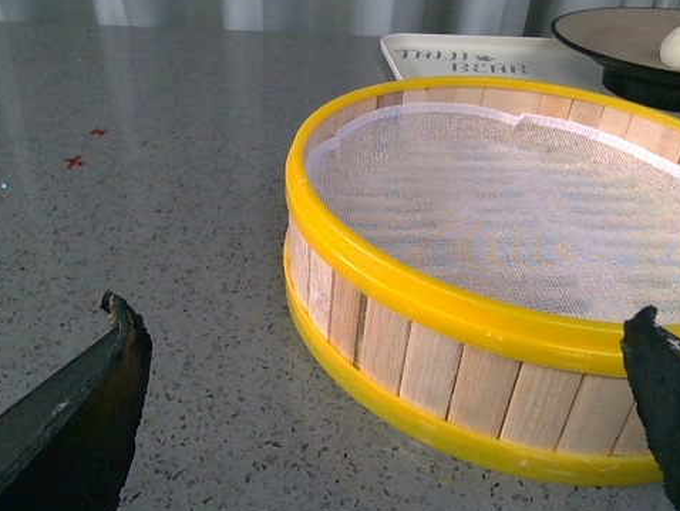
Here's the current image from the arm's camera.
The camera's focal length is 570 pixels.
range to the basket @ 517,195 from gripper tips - 22.2cm
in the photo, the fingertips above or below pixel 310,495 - above
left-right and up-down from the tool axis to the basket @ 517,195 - 9.1cm to the right, 7.2cm down
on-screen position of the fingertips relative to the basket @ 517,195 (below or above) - below
